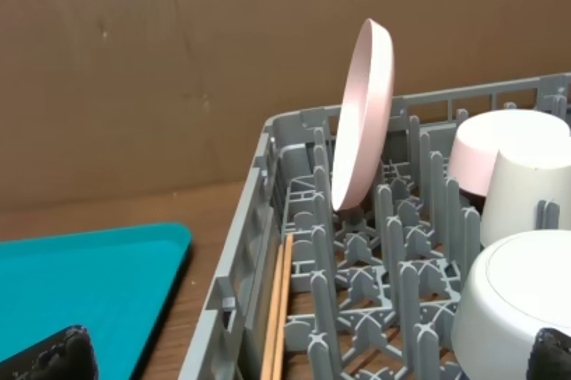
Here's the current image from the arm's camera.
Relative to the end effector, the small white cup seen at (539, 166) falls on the right.
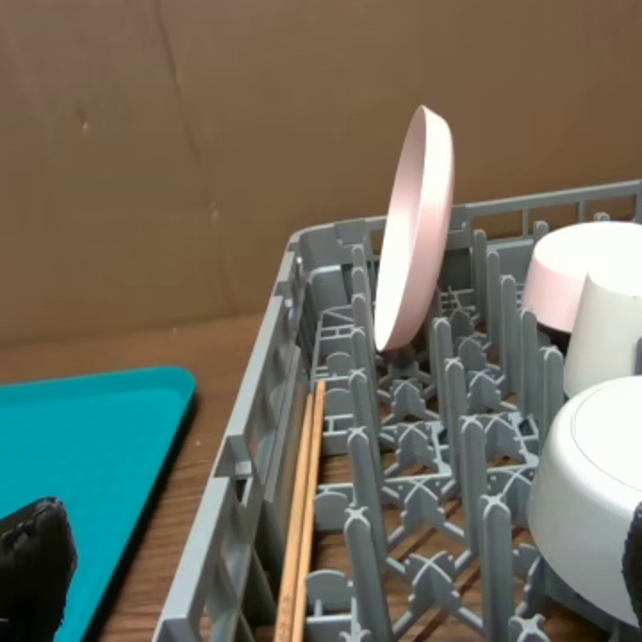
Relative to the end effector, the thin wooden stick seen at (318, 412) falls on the left.
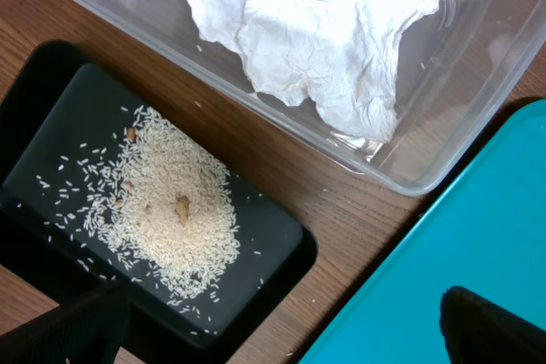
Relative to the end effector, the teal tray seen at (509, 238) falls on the right.
